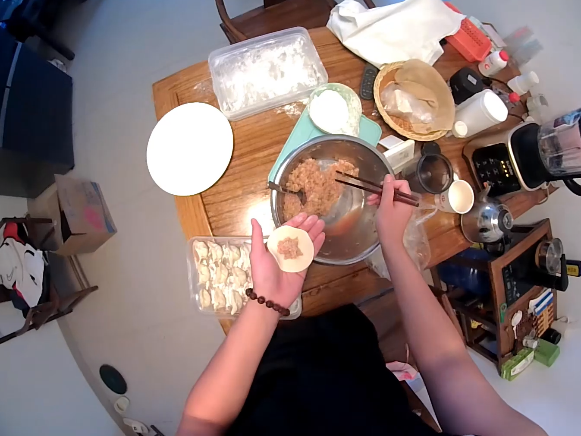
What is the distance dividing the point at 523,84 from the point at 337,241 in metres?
0.936

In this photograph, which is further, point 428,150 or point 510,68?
point 510,68

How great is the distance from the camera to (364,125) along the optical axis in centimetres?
65.2

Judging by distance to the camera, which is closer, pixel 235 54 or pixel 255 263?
pixel 255 263

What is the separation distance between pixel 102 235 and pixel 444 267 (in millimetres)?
1978

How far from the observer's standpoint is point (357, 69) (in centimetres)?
65.5

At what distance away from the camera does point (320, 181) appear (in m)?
0.614

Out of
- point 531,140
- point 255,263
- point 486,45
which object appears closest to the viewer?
point 255,263

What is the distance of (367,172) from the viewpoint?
600mm

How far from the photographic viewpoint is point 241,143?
0.652 meters

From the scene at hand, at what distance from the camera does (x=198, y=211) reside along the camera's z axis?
652 mm

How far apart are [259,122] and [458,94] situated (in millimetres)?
565

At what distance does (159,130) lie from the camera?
0.624 meters

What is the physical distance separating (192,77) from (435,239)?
839mm

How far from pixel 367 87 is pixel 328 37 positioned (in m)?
0.212

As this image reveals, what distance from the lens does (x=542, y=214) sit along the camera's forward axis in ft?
2.824

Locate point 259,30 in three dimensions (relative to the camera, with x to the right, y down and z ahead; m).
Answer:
(-0.168, -0.866, 1.009)

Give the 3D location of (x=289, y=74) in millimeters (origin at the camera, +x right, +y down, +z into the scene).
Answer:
(-10, -377, 627)

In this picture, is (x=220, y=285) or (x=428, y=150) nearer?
(x=428, y=150)

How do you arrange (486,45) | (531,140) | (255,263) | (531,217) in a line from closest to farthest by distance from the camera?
(255,263), (531,140), (486,45), (531,217)

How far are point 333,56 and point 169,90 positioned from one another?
48.8cm

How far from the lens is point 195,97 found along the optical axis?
2.142 feet

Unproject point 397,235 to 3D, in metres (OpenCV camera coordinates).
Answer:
(0.195, 0.033, 0.458)
